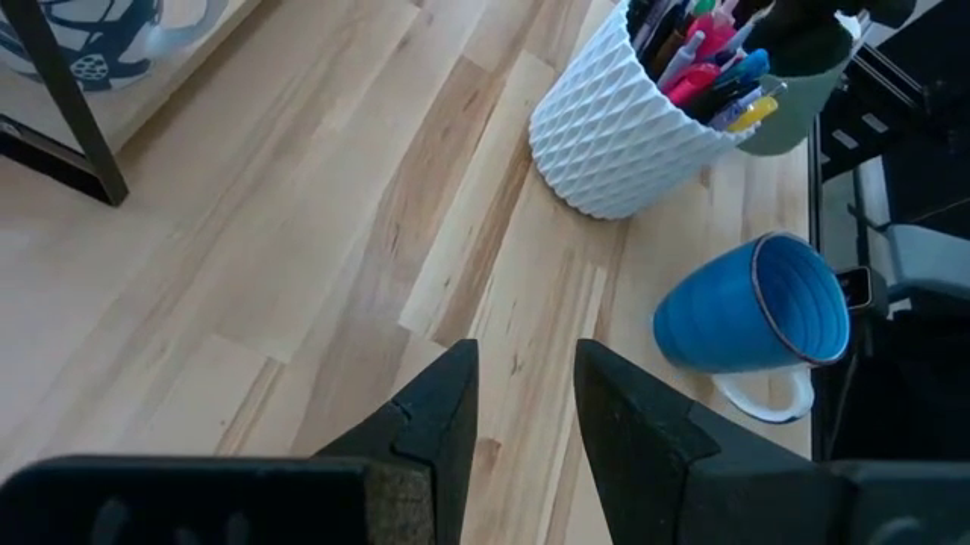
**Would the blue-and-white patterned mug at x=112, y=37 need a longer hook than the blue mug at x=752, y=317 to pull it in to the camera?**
no

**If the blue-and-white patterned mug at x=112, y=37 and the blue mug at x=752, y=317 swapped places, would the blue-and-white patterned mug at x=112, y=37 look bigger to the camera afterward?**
no

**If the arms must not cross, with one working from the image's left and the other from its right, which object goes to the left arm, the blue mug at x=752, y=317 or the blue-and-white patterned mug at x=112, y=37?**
the blue-and-white patterned mug

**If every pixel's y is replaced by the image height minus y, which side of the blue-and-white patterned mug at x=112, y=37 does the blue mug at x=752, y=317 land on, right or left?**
right

